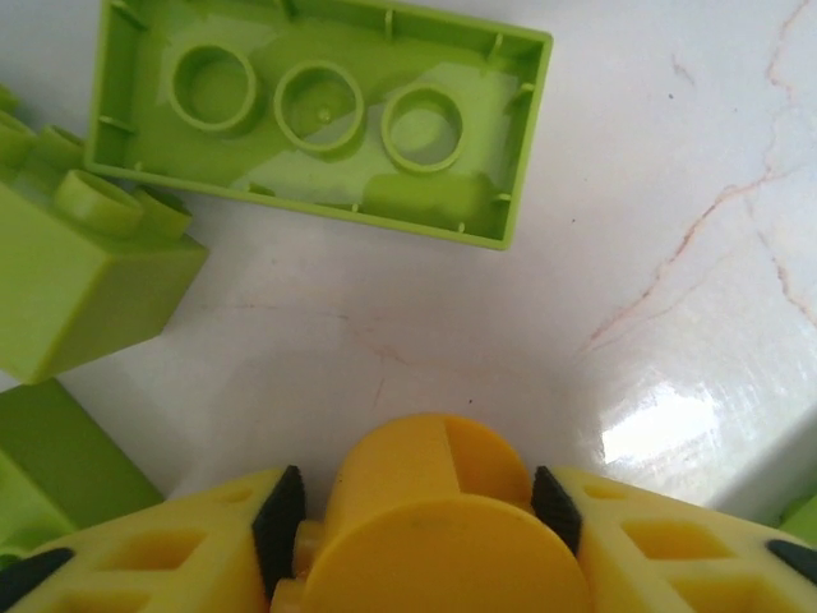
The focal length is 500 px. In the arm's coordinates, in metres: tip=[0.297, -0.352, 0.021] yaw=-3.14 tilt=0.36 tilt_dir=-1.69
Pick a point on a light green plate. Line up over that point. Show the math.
Light green plate: pixel (319, 115)
Spot straight below the gripper: (417, 492)
Offset right in the image ≈ -0.015 m
Offset up in the image ≈ 0.067 m
Image right, in the arm's axes = (cos(yaw), sin(yaw)) = (cos(-3.14), sin(-3.14)) = (-1.000, -0.002)
Image up, in the arm's axes = (-sin(yaw), cos(yaw)) = (0.002, -1.000)
Move = offset right × image right + offset up × image up = -0.015 × (-1.000, -0.002) + 0.067 × (0.002, -1.000) = (0.015, -0.067) m
Target = tip + move = (0.297, -0.352) + (0.015, -0.067) = (0.312, -0.419) m
Length of the move = √(0.015² + (-0.067)²) = 0.069 m
Lined up before moving (within 0.02 m)? 0.069 ≥ 0.02, so no
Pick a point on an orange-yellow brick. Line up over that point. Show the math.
Orange-yellow brick: pixel (434, 562)
Spot straight below the gripper: (417, 492)
Offset right in the image ≈ 0.001 m
Offset up in the image ≈ 0.007 m (measured in the arm's xy plane; from this camera angle, the point appears below the landing spot)
Image right, in the arm's axes = (cos(yaw), sin(yaw)) = (cos(-3.14), sin(-3.14)) = (-1.000, -0.002)
Image up, in the arm's axes = (-sin(yaw), cos(yaw)) = (0.002, -1.000)
Move = offset right × image right + offset up × image up = 0.001 × (-1.000, -0.002) + 0.007 × (0.002, -1.000) = (-0.001, -0.007) m
Target = tip + move = (0.297, -0.352) + (-0.001, -0.007) = (0.296, -0.359) m
Length of the move = √((-0.001)² + (-0.007)²) = 0.007 m
Lined up before moving (within 0.02 m)? 0.007 < 0.02, so yes
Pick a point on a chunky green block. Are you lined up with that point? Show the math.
Chunky green block: pixel (77, 268)
Spot straight below the gripper: (417, 492)
Offset right in the image ≈ -0.042 m
Offset up in the image ≈ 0.043 m
Image right, in the arm's axes = (cos(yaw), sin(yaw)) = (cos(-3.14), sin(-3.14)) = (-1.000, -0.002)
Image up, in the arm's axes = (-sin(yaw), cos(yaw)) = (0.002, -1.000)
Move = offset right × image right + offset up × image up = -0.042 × (-1.000, -0.002) + 0.043 × (0.002, -1.000) = (0.042, -0.043) m
Target = tip + move = (0.297, -0.352) + (0.042, -0.043) = (0.339, -0.395) m
Length of the move = √(0.042² + (-0.043)²) = 0.060 m
Lined up (within 0.02 m)? 0.060 ≥ 0.02, so no
